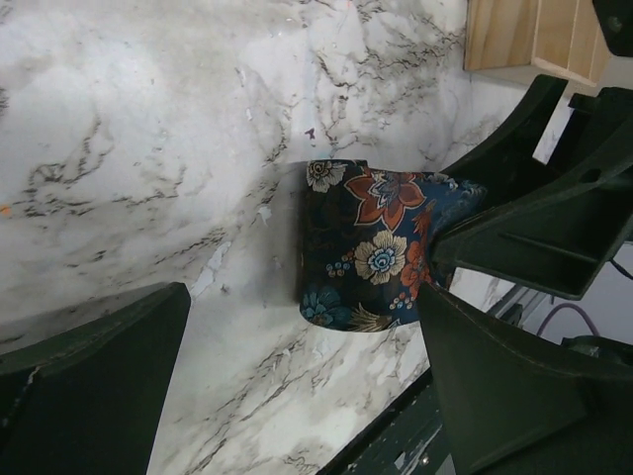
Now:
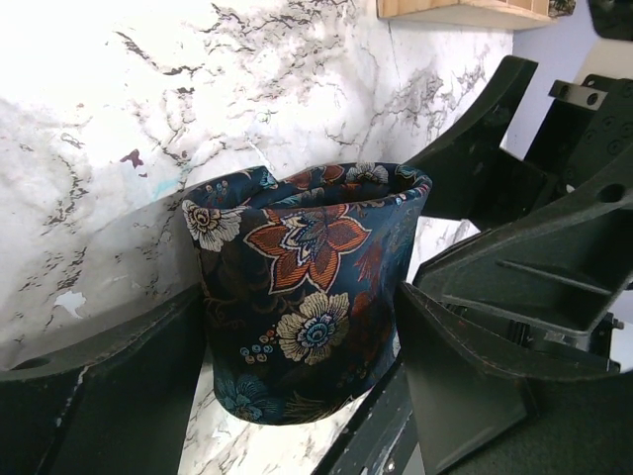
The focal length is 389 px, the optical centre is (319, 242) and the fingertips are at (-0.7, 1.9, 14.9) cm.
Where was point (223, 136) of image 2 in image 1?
[357, 132]
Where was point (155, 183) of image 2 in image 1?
[318, 152]
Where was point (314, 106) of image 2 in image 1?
[412, 126]
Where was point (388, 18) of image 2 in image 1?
[471, 71]
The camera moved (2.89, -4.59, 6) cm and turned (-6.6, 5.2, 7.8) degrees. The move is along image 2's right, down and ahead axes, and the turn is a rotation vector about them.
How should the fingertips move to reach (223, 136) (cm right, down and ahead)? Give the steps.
Same point in image 1: (357, 132)
Lens distortion: small
With the camera's turn undone = (357, 132) rotated by (6.6, -5.2, -7.8) degrees = (304, 80)
Shift in x = 304 − 223 = 81 px
Pixels from centre = 304 − 319 = -15 px
Depth = (focal length × move right − pixels from centre × move ahead) ÷ shift = (389 × 2.89 − (-15) × 6) ÷ 81 = (1124.21 − (-90)) ÷ 81 = 1214.21 ÷ 81 = 15.0 cm
Right of the camera = (x − centre x) × depth ÷ focal length = (223 − 319) × 15.0 ÷ 389 = -3.7 cm
Down from the camera = (y − centre y) × depth ÷ focal length = (136 − 242) × 15.0 ÷ 389 = -4.1 cm
Offset = (right, down, depth) − fingertips = (-3.7, -4.1, 15.0) − (-0.7, 1.9, 14.9) = (-3.0, -6.0, 0.1) cm
Between the fingers? no
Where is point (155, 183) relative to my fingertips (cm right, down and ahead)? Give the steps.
Same point in image 1: (318, 152)
Lens distortion: small
With the camera's turn undone = (318, 152) rotated by (6.6, -5.2, -7.8) degrees = (266, 106)
Shift in x = 266 − 155 = 111 px
Pixels from centre = 266 − 319 = -53 px
Depth = (focal length × move right − pixels from centre × move ahead) ÷ shift = (389 × 2.89 − (-53) × 6) ÷ 111 = (1124.21 − (-318)) ÷ 111 = 1442.21 ÷ 111 = 13.0 cm
Right of the camera = (x − centre x) × depth ÷ focal length = (155 − 319) × 13.0 ÷ 389 = -5.5 cm
Down from the camera = (y − centre y) × depth ÷ focal length = (183 − 242) × 13.0 ÷ 389 = -2.0 cm
Offset = (right, down, depth) − fingertips = (-5.5, -2.0, 13.0) − (-0.7, 1.9, 14.9) = (-4.8, -3.9, -1.9) cm
Between the fingers? no
